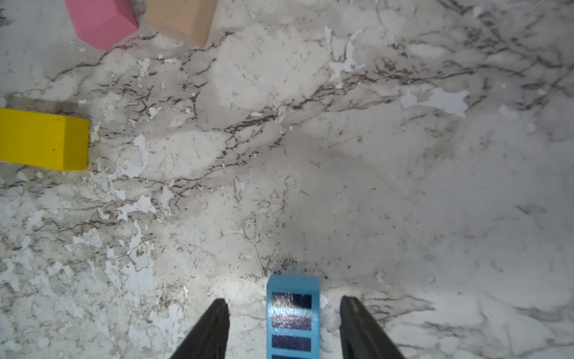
Input: Tell me the distance from the camera to the black-slotted light blue block near x=292, y=333. Measure in inches. Leave out the unit.
Output: 4.5
Input: So how far away from us is the spot at x=112, y=91 in this picture? Measure in inches. Leave out the unit.
Output: 5.5
Input: Now find how far the spot at x=378, y=155 is from the black-slotted light blue block near x=292, y=333. Measure in inches. Leave out the unit.
Output: 3.9
Input: How far off is the spot at x=512, y=116 from whoever took this picture? Measure in inches. Leave out the unit.
Output: 4.8
Input: What's the range from the camera to the spot at x=544, y=146? Measure in inches. Leave out the unit.
Output: 4.7
Input: Estimate the camera's range to the spot at x=488, y=92. Measure in inches. Leave out the unit.
Output: 4.8
Input: Measure the spot at x=251, y=40 to the spot at x=488, y=92, straight line. Measure in inches. Leave out the unit.
Output: 5.1
